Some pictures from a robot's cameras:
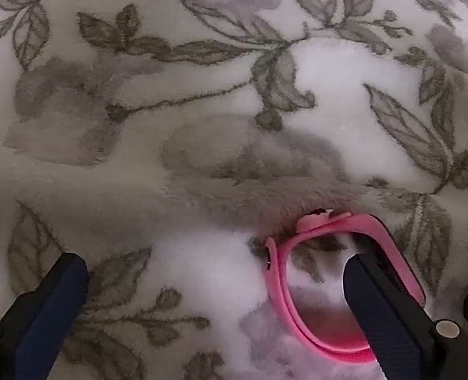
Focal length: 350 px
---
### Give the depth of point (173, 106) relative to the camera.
Roughly 0.136 metres.

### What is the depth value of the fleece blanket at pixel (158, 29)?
Roughly 0.144 metres.

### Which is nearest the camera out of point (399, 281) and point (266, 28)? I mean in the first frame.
Point (399, 281), I think.

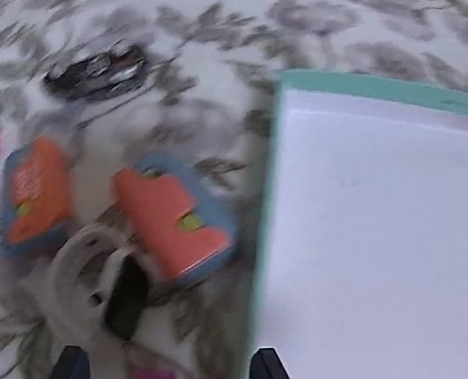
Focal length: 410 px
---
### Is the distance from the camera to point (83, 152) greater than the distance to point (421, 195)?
yes

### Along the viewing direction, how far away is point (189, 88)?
Looks like 0.270 metres.

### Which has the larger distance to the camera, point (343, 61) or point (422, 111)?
I'd go with point (343, 61).

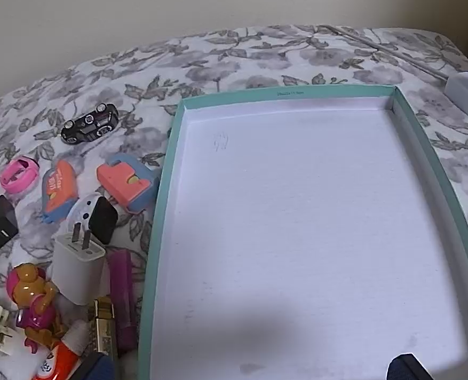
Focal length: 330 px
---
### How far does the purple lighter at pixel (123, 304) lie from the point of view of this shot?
Close to 0.222 metres.

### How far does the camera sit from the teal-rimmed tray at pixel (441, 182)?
Looks like 0.236 metres.

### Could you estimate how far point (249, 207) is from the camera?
About 0.270 metres from the camera.

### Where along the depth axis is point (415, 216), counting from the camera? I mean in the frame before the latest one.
Maybe 0.205 metres.

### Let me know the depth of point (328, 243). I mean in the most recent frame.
Depth: 0.236 metres.

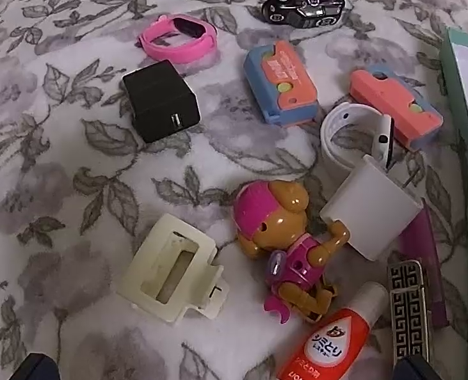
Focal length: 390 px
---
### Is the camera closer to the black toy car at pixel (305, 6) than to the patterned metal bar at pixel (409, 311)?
no

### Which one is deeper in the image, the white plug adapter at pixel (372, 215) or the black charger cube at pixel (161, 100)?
Looks like the black charger cube.

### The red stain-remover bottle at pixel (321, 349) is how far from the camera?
About 0.177 metres from the camera.

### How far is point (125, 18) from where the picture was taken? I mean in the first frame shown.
Depth: 0.144 metres.

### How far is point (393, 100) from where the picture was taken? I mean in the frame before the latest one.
Its depth is about 0.324 metres.

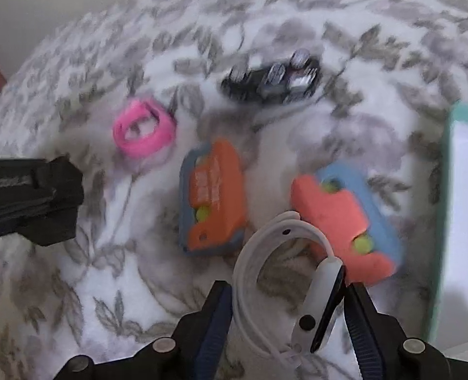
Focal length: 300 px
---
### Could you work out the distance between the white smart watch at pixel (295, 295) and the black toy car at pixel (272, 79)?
I'd say 0.141 metres.

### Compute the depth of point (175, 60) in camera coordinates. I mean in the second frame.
Estimated at 0.287 metres.

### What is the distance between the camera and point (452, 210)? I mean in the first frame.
Close to 0.140 metres.

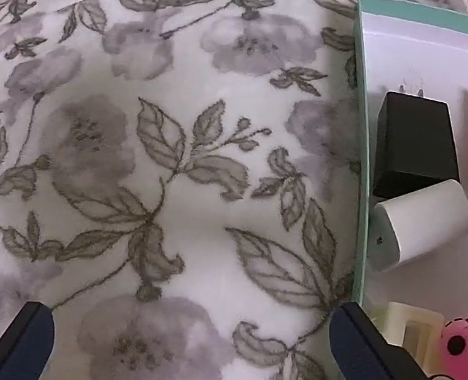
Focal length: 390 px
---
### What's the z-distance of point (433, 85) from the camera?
It's about 0.222 metres away.

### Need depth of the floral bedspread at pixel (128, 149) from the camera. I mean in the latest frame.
Looks like 0.223 metres.

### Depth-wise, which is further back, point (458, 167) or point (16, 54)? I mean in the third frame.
The farther one is point (16, 54).

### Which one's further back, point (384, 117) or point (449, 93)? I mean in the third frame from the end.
I think point (449, 93).

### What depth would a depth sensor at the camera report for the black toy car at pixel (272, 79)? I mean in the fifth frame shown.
It's 0.198 metres away.

